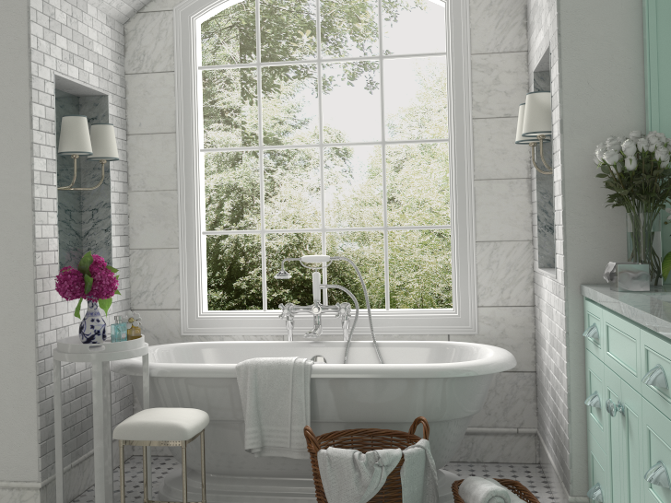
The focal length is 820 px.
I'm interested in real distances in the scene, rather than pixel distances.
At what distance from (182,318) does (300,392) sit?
150cm

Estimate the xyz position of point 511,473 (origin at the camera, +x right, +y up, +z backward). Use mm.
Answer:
(990, -1256, -4692)

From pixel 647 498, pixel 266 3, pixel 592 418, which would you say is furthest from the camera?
pixel 266 3

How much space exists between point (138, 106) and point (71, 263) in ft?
3.60

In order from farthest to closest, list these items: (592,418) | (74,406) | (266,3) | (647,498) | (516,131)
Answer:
(266,3) → (516,131) → (74,406) → (592,418) → (647,498)

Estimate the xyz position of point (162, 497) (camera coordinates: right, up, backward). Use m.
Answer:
(-0.91, -1.29, -4.30)

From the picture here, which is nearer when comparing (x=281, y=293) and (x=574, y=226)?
(x=574, y=226)

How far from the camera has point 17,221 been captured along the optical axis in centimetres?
396

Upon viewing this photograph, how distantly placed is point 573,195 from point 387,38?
22.3 feet

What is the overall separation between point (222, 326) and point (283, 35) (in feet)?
19.5

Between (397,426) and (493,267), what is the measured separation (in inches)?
52.0

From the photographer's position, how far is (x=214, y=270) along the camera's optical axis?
10.3 m

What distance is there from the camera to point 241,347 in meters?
4.78

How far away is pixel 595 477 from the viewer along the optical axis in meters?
3.47

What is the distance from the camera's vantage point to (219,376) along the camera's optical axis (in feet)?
13.0

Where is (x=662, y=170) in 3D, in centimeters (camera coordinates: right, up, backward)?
(128, 32, -323)

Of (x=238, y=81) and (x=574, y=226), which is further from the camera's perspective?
(x=238, y=81)

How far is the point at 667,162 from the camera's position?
128 inches

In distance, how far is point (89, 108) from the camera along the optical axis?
4865 millimetres

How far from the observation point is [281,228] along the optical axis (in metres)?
10.2

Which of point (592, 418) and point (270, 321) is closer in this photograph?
point (592, 418)

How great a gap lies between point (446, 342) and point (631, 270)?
1584 millimetres

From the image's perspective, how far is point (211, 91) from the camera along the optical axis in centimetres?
1027
